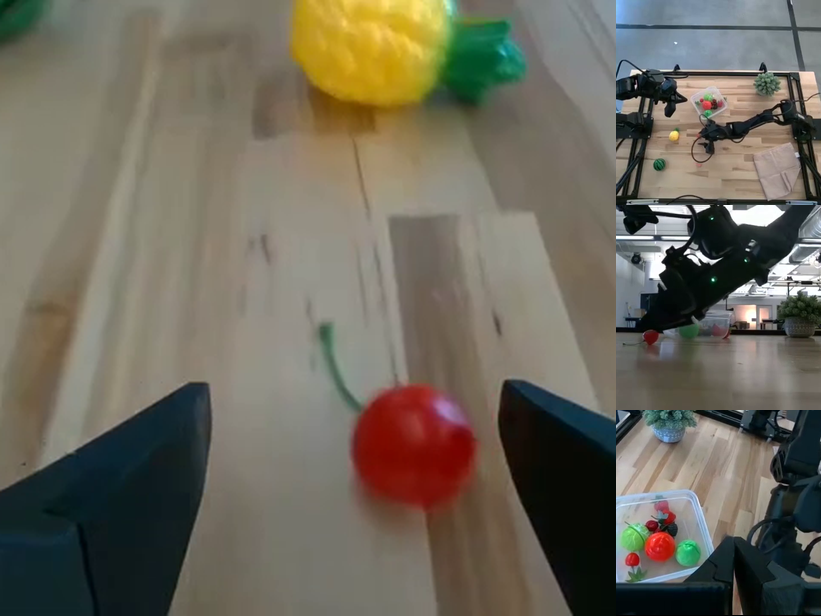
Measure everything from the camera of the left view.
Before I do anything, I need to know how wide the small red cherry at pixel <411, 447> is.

Probably around 26 mm.

